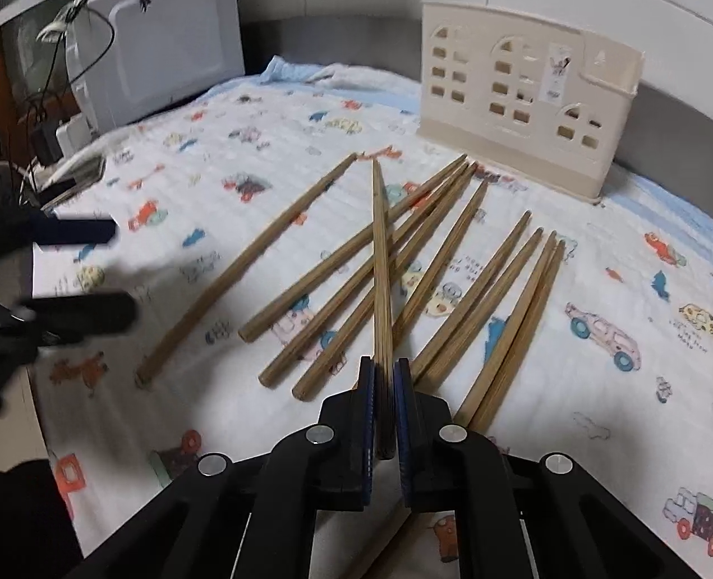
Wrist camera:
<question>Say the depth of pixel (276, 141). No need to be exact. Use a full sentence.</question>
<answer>The estimated depth of pixel (276, 141) from the camera is 13 in.</answer>
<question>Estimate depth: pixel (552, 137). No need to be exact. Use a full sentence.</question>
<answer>The depth of pixel (552, 137) is 9 in.</answer>
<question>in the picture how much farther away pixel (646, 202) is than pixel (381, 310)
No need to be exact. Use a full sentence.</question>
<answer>The distance from the camera to pixel (646, 202) exceeds that to pixel (381, 310) by 3 in.</answer>
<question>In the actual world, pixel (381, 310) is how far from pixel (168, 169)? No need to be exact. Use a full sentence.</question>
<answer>The 3D distance between pixel (381, 310) and pixel (168, 169) comes to 11 in.</answer>
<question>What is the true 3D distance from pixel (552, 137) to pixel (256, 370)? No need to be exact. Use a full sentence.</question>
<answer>The direct distance between pixel (552, 137) and pixel (256, 370) works out to 11 in.</answer>
